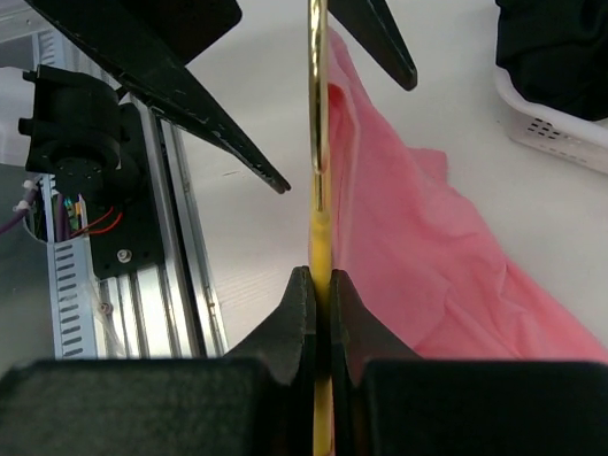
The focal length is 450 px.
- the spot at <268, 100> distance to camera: 20.2 inches.
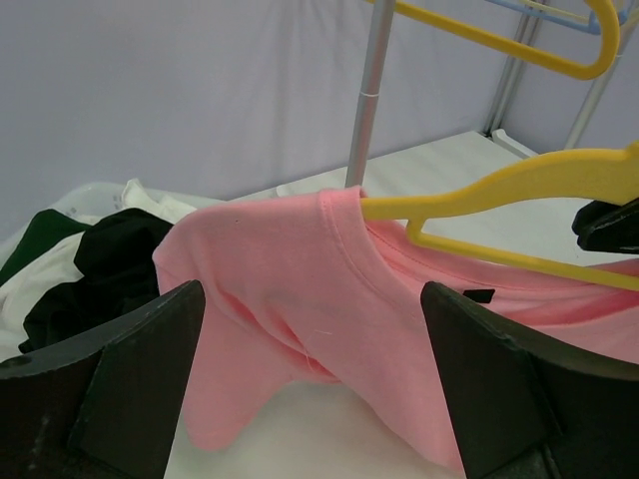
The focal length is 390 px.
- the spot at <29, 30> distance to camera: 17.2 inches.
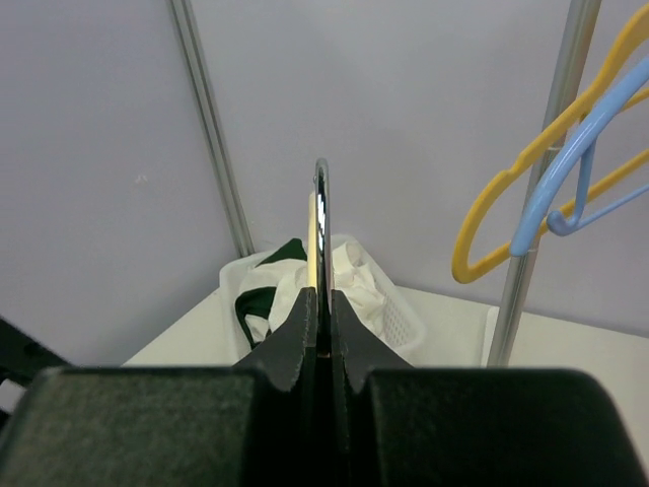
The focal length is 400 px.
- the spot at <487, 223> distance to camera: 25.3 inches.
